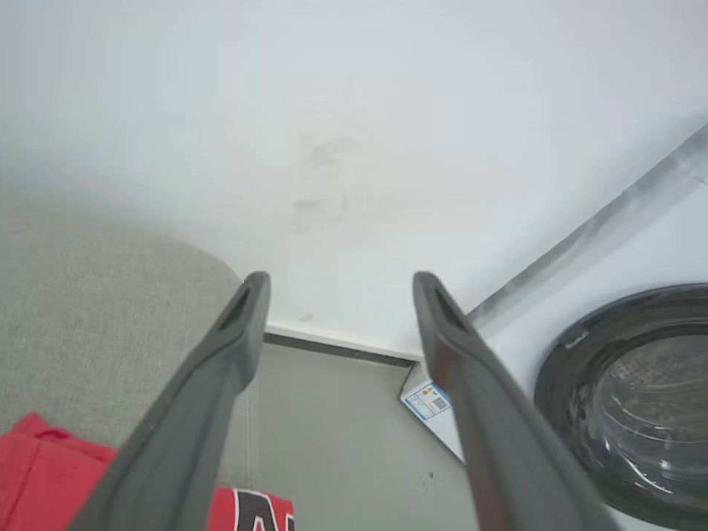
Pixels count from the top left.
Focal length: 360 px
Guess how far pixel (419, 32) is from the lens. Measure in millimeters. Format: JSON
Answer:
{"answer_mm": 409}
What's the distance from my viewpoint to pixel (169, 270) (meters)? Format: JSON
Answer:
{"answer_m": 0.348}
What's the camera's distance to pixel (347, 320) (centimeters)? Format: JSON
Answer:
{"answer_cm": 74.8}
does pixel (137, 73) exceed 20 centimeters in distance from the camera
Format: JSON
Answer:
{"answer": true}
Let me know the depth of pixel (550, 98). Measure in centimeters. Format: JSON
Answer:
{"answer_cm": 49.0}
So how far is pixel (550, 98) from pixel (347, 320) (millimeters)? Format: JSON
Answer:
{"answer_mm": 508}
